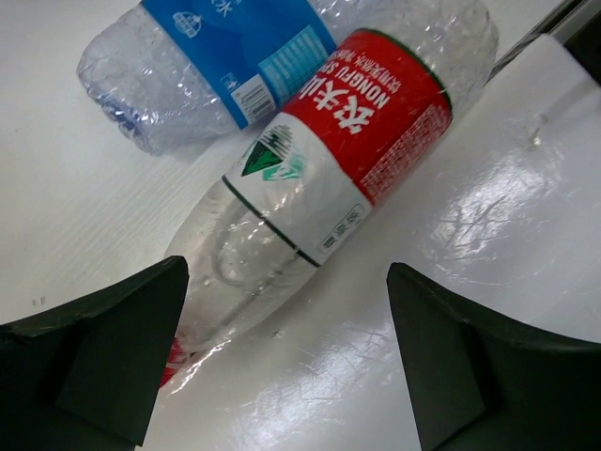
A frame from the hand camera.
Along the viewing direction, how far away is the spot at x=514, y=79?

20.3 centimetres

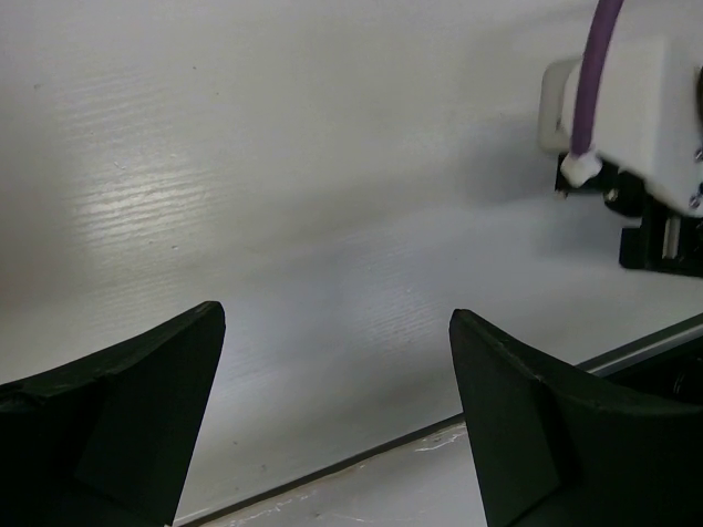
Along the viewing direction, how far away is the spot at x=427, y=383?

29.8 centimetres

